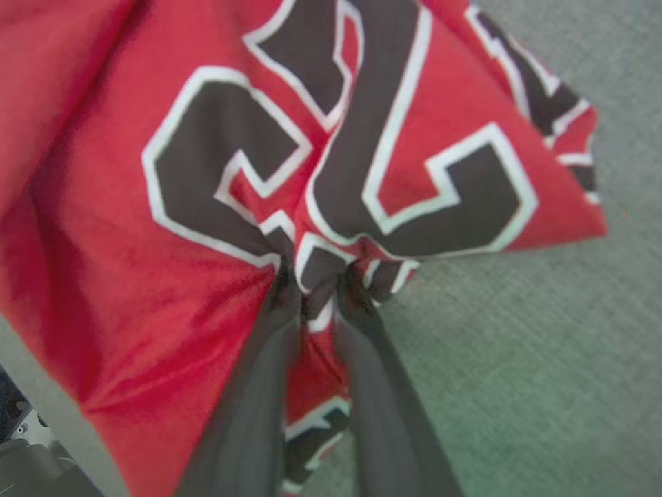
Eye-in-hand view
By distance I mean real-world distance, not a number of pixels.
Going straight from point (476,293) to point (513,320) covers 11 mm.
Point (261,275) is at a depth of 92 mm.
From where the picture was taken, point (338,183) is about 73 mm away.
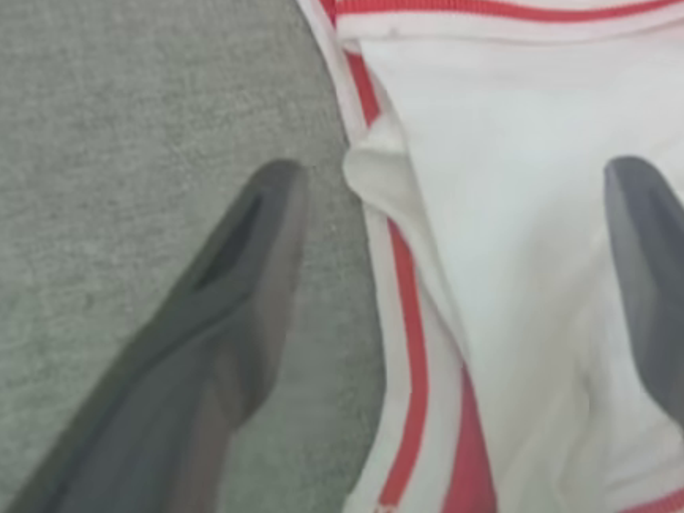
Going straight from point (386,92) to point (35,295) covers 76 mm.
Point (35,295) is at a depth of 158 mm.
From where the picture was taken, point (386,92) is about 156 mm away.
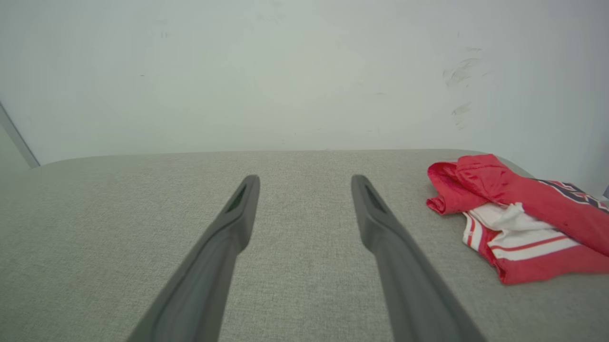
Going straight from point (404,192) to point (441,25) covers 445 mm.
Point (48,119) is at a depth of 750 mm.
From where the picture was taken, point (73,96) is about 697 mm away.
